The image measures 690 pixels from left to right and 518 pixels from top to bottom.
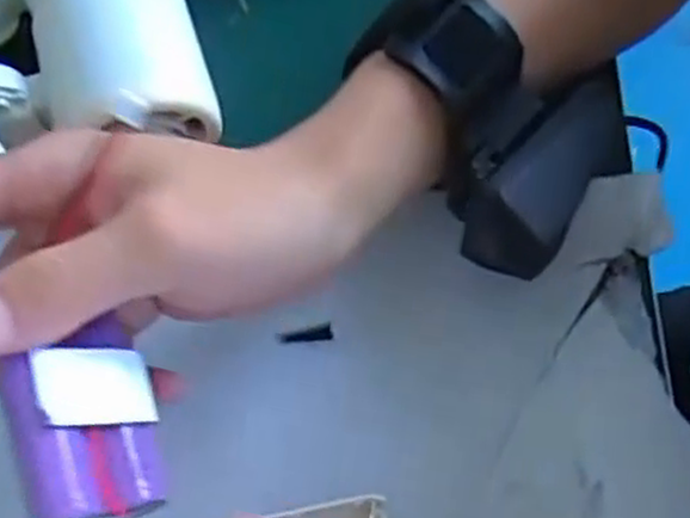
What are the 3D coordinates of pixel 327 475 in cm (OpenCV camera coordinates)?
(-0.6, 7.3, 30.1)

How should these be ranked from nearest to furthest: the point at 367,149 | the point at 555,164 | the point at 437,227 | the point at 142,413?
the point at 142,413 → the point at 367,149 → the point at 555,164 → the point at 437,227

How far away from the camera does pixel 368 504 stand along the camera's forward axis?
28.8 cm

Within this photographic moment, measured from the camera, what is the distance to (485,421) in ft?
1.030

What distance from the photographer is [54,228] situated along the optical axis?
248mm

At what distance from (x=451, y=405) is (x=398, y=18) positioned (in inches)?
5.10

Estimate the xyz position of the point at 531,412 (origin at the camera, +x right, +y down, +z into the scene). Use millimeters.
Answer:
(65, 53, 314)

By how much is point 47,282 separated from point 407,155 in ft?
0.366

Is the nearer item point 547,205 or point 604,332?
point 547,205

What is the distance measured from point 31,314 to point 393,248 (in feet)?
0.489

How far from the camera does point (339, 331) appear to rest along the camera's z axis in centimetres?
32.6

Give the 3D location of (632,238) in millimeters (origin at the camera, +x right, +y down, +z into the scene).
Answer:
(105, -7, 338)

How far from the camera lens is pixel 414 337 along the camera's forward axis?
328mm

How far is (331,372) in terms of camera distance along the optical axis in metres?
0.320

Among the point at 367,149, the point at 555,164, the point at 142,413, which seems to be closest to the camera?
the point at 142,413

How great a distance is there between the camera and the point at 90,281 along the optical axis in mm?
225

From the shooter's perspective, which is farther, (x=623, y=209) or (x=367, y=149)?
(x=623, y=209)

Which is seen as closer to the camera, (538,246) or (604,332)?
(538,246)

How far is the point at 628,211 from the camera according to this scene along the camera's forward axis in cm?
34.1

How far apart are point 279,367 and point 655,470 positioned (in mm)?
134

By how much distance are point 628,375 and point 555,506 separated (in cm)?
5.3

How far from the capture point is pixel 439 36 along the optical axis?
0.921 feet
